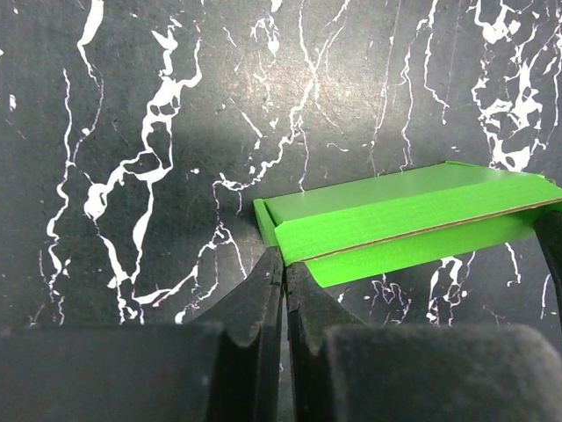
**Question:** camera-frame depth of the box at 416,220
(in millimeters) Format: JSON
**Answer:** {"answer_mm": 144}

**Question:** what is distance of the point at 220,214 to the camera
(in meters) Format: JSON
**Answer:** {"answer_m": 0.226}

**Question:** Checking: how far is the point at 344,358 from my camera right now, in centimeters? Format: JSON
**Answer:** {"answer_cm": 3.3}

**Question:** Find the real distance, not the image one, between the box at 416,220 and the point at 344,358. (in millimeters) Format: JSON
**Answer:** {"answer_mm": 121}

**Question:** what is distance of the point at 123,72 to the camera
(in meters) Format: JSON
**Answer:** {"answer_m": 0.202}

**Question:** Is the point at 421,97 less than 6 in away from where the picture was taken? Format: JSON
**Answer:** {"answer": false}

